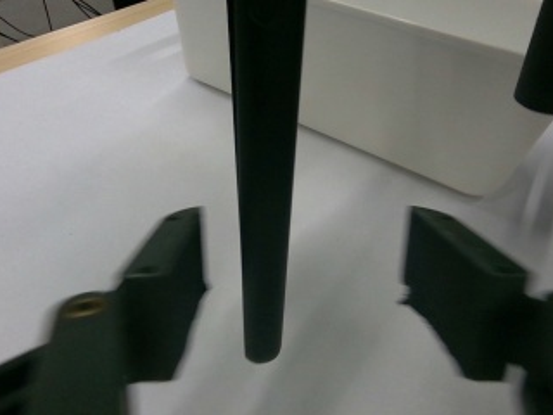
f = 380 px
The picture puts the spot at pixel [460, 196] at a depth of 25.1cm.
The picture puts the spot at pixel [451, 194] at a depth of 25.2cm.
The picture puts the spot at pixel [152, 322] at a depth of 6.9cm.
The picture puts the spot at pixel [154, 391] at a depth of 15.7cm.
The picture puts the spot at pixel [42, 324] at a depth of 17.3cm.
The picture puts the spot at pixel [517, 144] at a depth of 20.7cm.
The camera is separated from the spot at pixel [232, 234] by 21.8cm.
